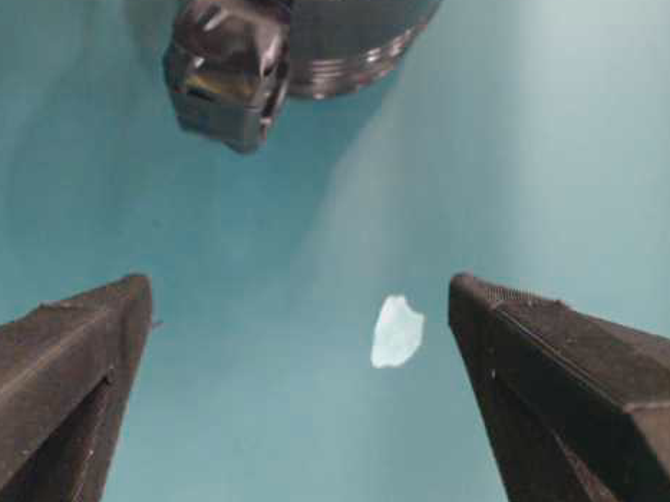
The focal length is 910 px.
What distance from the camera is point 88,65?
236mm

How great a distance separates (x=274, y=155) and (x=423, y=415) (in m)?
0.075

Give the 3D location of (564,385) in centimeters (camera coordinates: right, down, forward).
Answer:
(2.9, 1.7, 11.5)

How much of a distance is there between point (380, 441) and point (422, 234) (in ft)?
0.172

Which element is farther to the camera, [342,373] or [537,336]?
[342,373]

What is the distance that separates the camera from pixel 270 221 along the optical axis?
23.0 cm

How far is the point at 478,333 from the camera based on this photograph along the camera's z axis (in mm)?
150

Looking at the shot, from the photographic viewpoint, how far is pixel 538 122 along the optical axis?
0.240m

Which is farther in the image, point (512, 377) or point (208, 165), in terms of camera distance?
point (208, 165)

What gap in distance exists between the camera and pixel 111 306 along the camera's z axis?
0.454 ft

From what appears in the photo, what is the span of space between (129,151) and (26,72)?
35 millimetres

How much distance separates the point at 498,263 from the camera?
23.1 centimetres

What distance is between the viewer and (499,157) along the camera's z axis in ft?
0.778

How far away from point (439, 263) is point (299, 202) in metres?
0.039

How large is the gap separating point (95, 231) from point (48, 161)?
0.073 ft

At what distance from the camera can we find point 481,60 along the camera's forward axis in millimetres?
243

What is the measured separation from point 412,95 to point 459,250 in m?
0.043

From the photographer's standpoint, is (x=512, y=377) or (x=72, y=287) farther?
(x=72, y=287)

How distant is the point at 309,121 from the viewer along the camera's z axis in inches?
9.31

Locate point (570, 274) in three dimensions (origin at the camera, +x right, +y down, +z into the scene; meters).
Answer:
(0.059, 0.006, 0.232)

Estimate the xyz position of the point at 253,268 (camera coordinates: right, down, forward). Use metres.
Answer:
(-0.020, 0.004, 0.227)
